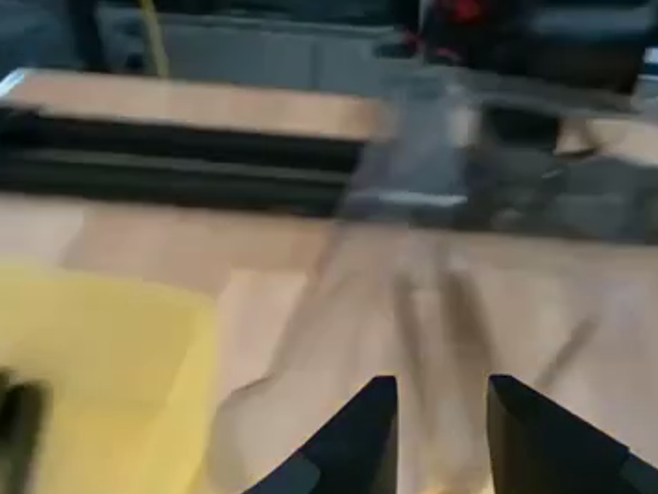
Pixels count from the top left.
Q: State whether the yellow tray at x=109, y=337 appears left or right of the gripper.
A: Left
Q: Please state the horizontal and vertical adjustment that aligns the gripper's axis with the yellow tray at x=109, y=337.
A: Left 12.2 cm and down 4.4 cm
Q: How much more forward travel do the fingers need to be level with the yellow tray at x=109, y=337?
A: 12.6 cm
